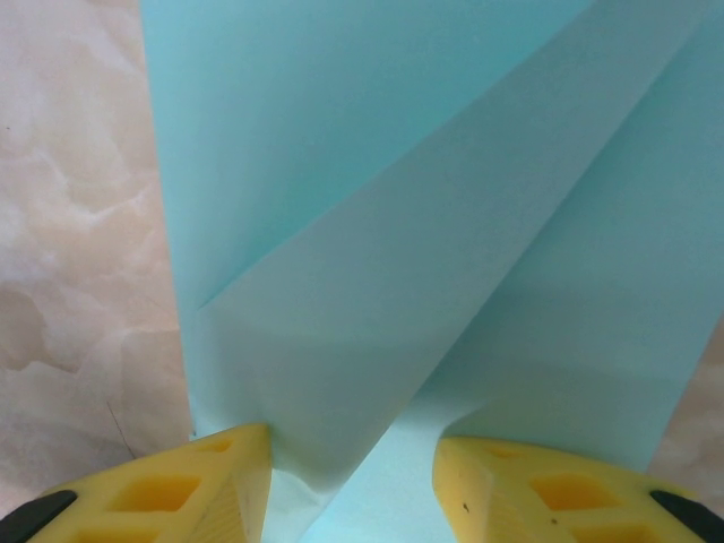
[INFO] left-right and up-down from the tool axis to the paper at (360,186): 0.1 centimetres left, then 5.5 centimetres up
